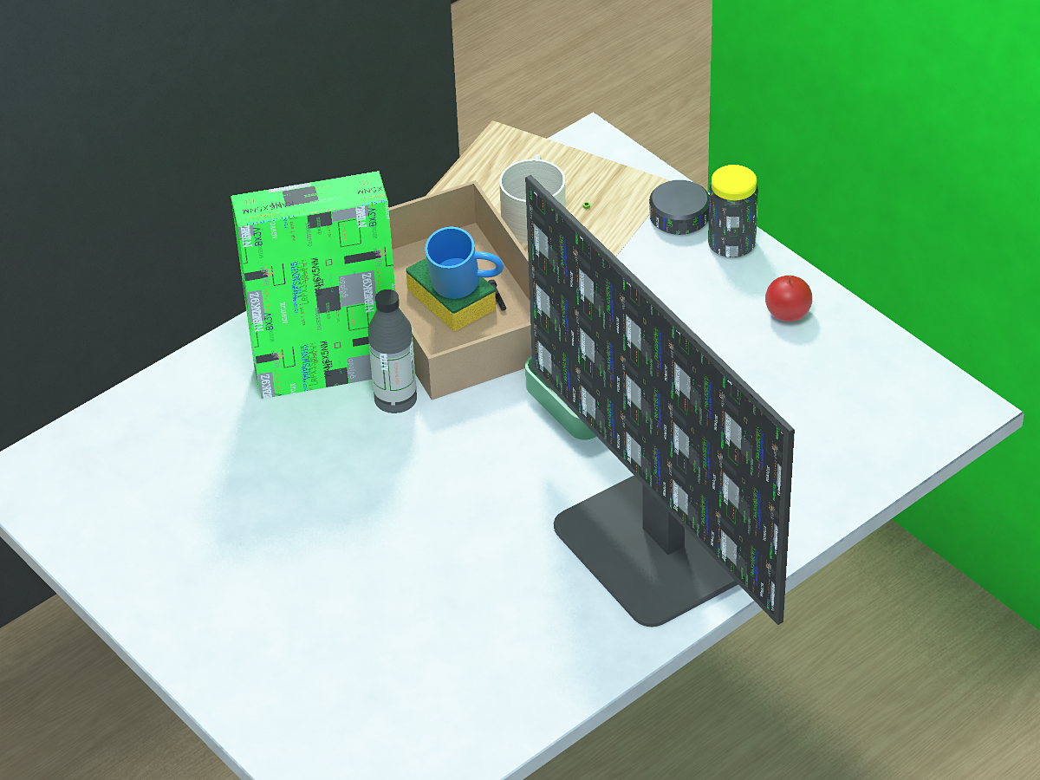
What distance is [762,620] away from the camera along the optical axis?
425.2 centimetres

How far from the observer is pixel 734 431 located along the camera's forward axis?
3.052m

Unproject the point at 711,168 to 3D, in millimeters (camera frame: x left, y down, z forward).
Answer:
(-302, -349, 4306)

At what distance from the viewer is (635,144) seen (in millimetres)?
3959

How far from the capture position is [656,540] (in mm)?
3390

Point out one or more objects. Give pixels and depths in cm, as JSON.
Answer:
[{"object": "monitor", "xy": [660, 430], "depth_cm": 322.0}, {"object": "jar", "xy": [732, 211], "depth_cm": 371.2}]

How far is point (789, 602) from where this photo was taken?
4275 millimetres

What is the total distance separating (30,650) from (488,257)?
44.16 inches

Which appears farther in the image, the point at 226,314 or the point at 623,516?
the point at 226,314

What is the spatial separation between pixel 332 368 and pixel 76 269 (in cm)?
56.4

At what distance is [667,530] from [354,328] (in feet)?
1.689

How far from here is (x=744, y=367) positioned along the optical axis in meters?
3.625

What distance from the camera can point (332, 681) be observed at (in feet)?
10.707

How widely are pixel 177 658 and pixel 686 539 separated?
2.112ft

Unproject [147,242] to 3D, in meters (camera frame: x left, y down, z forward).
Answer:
(0.550, -0.218, 4.040)

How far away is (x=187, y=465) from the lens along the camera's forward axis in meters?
3.525

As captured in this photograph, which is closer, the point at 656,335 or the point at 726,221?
the point at 656,335

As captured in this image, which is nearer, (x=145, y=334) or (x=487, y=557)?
(x=487, y=557)
